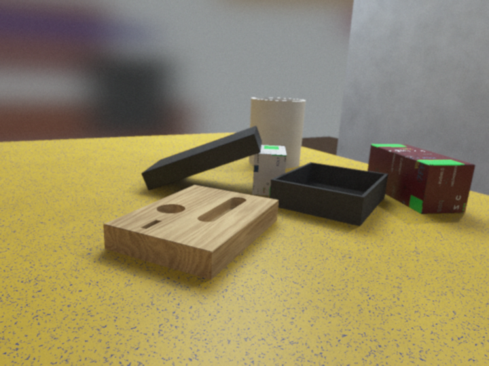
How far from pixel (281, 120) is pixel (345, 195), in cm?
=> 20.9
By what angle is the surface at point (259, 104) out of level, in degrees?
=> 90
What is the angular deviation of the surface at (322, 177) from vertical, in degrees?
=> 0
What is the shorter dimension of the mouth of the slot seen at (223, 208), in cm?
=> 1.5
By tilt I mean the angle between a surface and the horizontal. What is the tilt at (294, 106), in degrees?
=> 90
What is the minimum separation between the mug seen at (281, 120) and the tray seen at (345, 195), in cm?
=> 7.8
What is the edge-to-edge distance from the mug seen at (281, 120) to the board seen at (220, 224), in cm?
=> 18.7
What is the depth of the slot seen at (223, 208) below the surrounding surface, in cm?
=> 0.9
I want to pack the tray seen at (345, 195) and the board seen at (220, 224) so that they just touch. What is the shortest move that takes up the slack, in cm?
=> 3.1
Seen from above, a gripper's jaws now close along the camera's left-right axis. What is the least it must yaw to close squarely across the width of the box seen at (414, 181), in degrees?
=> 11
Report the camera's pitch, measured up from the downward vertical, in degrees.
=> 74
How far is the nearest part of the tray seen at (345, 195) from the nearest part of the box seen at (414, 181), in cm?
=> 0.7
